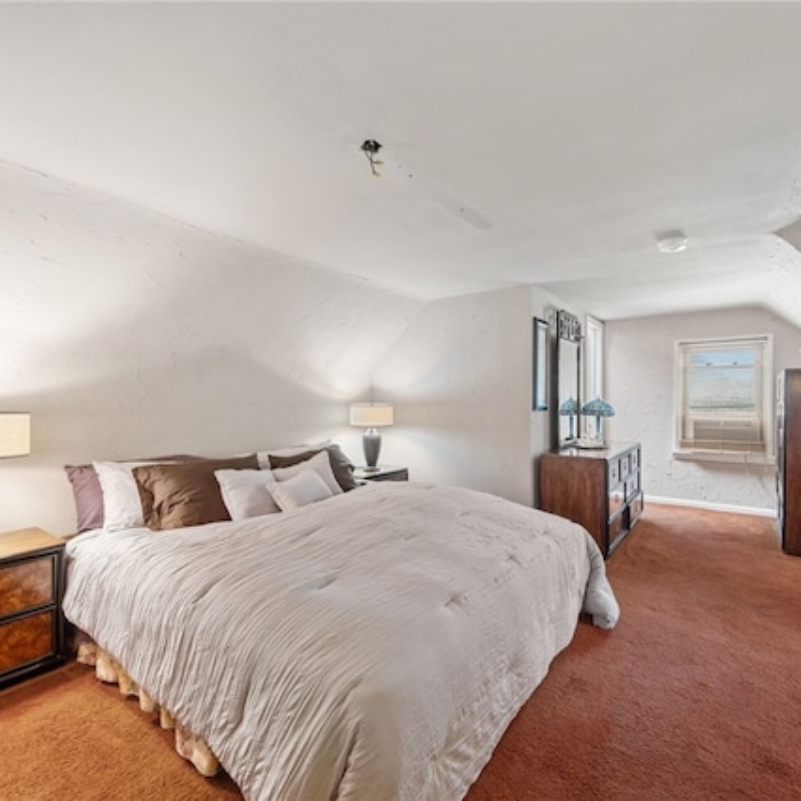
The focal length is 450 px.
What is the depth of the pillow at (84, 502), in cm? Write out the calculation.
Endpoints: (80, 464), (93, 530)
Real size ≈ 37.7 cm
Size in the image = sqrt((93 - 80)^2 + (530 - 464)^2) = 67 px
Depth = focal length * real size / size in the image = 450 * 37.7 / 67 = 253.2 cm
